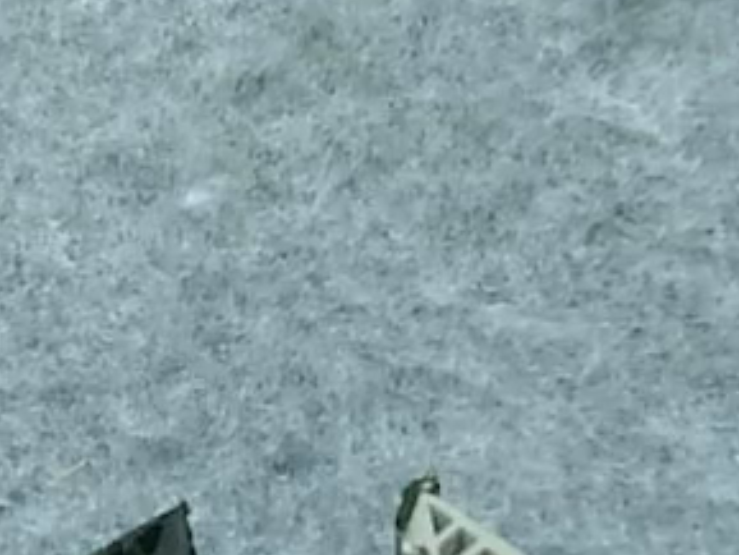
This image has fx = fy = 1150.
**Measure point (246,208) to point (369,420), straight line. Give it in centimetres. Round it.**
approximately 3 cm

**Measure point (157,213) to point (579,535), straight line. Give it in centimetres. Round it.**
approximately 7 cm

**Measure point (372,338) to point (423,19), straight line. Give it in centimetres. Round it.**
approximately 4 cm

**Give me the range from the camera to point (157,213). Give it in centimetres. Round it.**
approximately 15 cm

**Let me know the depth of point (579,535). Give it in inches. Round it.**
approximately 5 in

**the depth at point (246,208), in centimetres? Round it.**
approximately 15 cm

